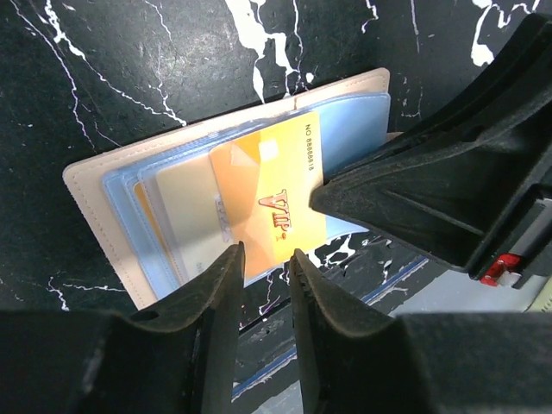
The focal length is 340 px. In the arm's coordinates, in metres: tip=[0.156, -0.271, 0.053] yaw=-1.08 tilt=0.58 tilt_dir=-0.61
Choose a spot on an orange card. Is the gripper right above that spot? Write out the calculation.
Orange card: pixel (263, 194)
Spot straight below the gripper: (238, 219)
Gap right in the image ~ 0.014 m
Gap up in the image ~ 0.011 m
Image right, in the arm's axes = (cos(yaw), sin(yaw)) = (cos(-1.08), sin(-1.08)) = (0.471, -0.882)
Image up, in the arm's axes = (-sin(yaw), cos(yaw)) = (0.882, 0.471)
Move = gap right * image right + gap up * image up = 0.014 * (0.471, -0.882) + 0.011 * (0.882, 0.471) = (0.016, -0.007) m
Target = tip + move = (0.156, -0.271) + (0.016, -0.007) = (0.172, -0.278) m
Distance to move = sqrt(0.016**2 + (-0.007)**2) = 0.017 m
Lined up (within 0.02 m)? 0.017 < 0.02, so yes
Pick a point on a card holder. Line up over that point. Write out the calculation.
Card holder: pixel (90, 185)
Spot straight below the gripper: (238, 219)
Gap right in the image ~ -0.058 m
Gap up in the image ~ 0.034 m
Image right, in the arm's axes = (cos(yaw), sin(yaw)) = (cos(-1.08), sin(-1.08)) = (0.471, -0.882)
Image up, in the arm's axes = (-sin(yaw), cos(yaw)) = (0.882, 0.471)
Move = gap right * image right + gap up * image up = -0.058 * (0.471, -0.882) + 0.034 * (0.882, 0.471) = (0.003, 0.067) m
Target = tip + move = (0.156, -0.271) + (0.003, 0.067) = (0.159, -0.204) m
Distance to move = sqrt(0.003**2 + 0.067**2) = 0.067 m
Lined up before the move (within 0.02 m)? 0.067 >= 0.02, so no
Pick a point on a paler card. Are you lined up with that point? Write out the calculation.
Paler card: pixel (185, 220)
Spot straight below the gripper: (238, 219)
Gap right in the image ~ -0.025 m
Gap up in the image ~ 0.009 m
Image right, in the arm's axes = (cos(yaw), sin(yaw)) = (cos(-1.08), sin(-1.08)) = (0.471, -0.882)
Image up, in the arm's axes = (-sin(yaw), cos(yaw)) = (0.882, 0.471)
Move = gap right * image right + gap up * image up = -0.025 * (0.471, -0.882) + 0.009 * (0.882, 0.471) = (-0.004, 0.026) m
Target = tip + move = (0.156, -0.271) + (-0.004, 0.026) = (0.152, -0.245) m
Distance to move = sqrt((-0.004)**2 + 0.026**2) = 0.026 m
Lined up (within 0.02 m)? 0.026 >= 0.02, so no
